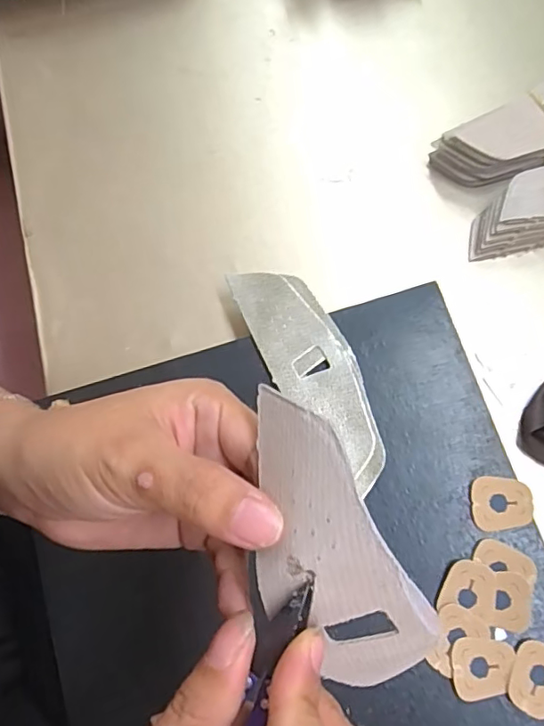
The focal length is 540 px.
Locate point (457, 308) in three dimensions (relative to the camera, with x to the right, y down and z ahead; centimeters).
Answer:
(13.9, -4.0, 39.8)

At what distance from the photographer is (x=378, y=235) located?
421 millimetres

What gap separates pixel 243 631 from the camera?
6.41 inches

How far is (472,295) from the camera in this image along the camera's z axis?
402 mm

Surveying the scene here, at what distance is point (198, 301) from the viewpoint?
1.361ft

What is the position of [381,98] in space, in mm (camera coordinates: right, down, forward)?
(92, -220, 453)

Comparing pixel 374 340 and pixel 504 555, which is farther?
pixel 374 340

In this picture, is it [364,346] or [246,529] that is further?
[364,346]

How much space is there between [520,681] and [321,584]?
0.745 feet

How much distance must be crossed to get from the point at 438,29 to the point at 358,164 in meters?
0.155

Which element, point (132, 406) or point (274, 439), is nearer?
point (274, 439)

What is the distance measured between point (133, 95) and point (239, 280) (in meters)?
0.198

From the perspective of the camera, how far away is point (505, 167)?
40.6 centimetres

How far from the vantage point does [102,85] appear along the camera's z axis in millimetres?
463

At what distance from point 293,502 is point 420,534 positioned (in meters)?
0.203

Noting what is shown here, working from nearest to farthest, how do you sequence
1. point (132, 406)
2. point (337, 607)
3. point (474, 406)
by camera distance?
point (337, 607), point (132, 406), point (474, 406)

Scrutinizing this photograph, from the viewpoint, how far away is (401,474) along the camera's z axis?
345 mm

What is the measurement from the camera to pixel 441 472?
0.343 meters

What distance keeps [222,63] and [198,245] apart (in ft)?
0.571

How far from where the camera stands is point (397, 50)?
0.466 meters

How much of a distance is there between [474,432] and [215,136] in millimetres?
308

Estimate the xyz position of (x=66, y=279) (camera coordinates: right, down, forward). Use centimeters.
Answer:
(-15.4, -6.3, 42.2)

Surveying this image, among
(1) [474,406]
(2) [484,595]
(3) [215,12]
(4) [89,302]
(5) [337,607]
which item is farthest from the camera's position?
(3) [215,12]
